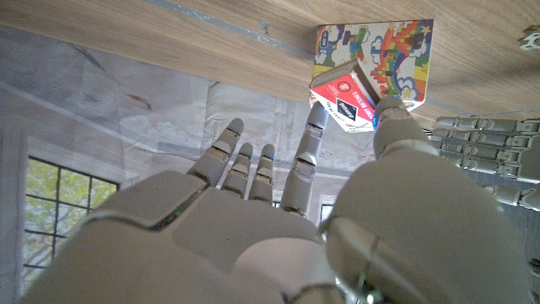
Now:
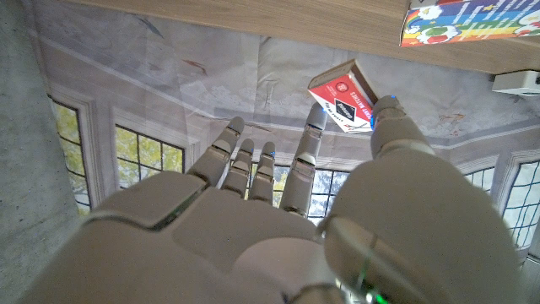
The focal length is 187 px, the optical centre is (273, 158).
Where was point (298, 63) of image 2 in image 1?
[244, 106]
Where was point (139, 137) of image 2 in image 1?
[62, 171]
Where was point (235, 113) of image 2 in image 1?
[181, 148]
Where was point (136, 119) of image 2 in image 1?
[59, 151]
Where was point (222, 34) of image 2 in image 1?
[170, 74]
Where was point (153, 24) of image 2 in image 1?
[93, 56]
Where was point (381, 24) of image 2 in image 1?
[308, 87]
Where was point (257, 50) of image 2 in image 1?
[206, 91]
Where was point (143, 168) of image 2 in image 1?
[62, 206]
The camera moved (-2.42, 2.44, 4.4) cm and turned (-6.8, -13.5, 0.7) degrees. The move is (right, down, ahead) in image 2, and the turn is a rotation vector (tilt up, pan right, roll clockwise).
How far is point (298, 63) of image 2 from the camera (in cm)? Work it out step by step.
Match in image 1: (244, 106)
Lens distortion: small, but non-square pixels can throw off triangulation
Estimated depth ≈ 48.4 cm
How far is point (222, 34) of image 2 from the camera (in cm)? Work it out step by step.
Match in image 1: (170, 74)
Lens distortion: small, but non-square pixels can throw off triangulation
Estimated depth ≈ 45.0 cm
